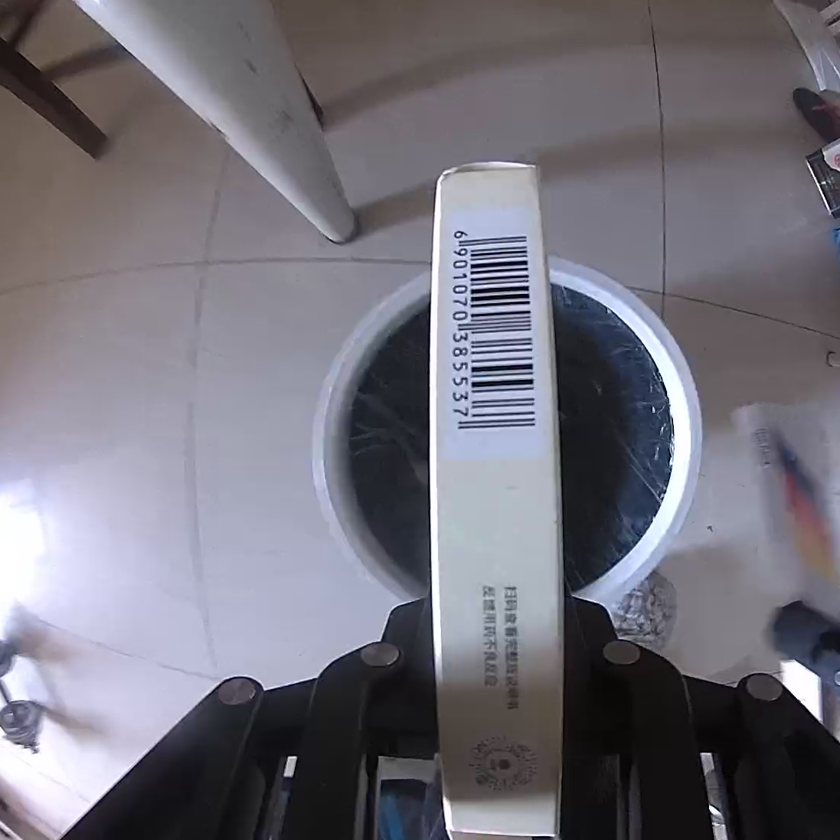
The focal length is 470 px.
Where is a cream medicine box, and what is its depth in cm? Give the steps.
Pixel: (495, 455)
Edge pixels: (431, 526), (560, 523)
Size in pixels = sqrt((560 - 431)^2 + (526 - 523)^2) = 129 px
Physical size: about 2.4 cm
Distance = focal length * physical size / size in pixels = 470 * 2.4 / 129 = 8.7 cm
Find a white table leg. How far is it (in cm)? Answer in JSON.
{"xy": [248, 81], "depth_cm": 14.6}
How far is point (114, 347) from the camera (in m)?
0.446
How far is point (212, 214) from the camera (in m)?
0.439
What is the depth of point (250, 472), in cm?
48.5
